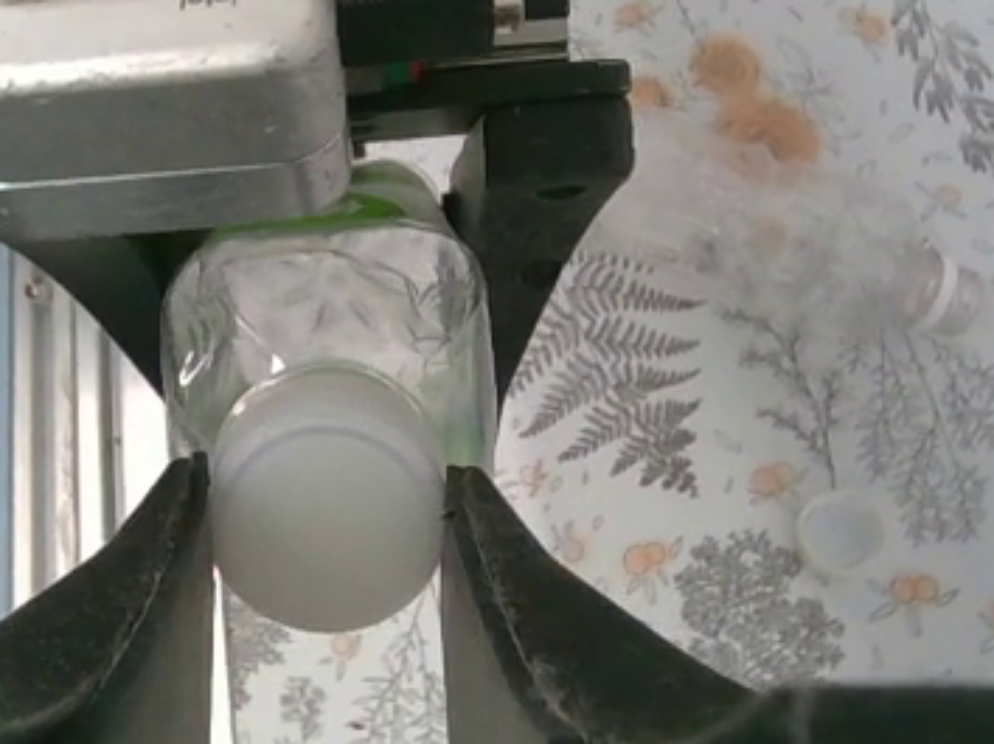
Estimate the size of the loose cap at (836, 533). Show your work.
Real size ≈ 3.2 cm
Edge pixels: (796, 533), (883, 533)
Apparent size = 883 - 796 = 87 px
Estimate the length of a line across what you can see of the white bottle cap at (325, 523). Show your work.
Real size ≈ 3.6 cm
Edge pixels: (325, 363), (325, 633)
Apparent size = 633 - 363 = 270 px
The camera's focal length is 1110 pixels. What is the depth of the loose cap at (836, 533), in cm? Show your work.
Distance = focal length · real size / apparent size = 1110 · 3.2 / 87 = 40.8 cm
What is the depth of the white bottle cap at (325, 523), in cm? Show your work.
Distance = focal length · real size / apparent size = 1110 · 3.6 / 270 = 14.8 cm
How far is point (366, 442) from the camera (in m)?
0.142
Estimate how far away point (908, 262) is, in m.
0.454
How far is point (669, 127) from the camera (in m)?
0.493
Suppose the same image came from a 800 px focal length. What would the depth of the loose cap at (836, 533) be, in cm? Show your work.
Distance = focal length · real size / apparent size = 800 · 3.2 / 87 = 29.4 cm
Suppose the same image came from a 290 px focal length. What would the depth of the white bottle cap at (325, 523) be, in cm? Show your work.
Distance = focal length · real size / apparent size = 290 · 3.6 / 270 = 3.9 cm
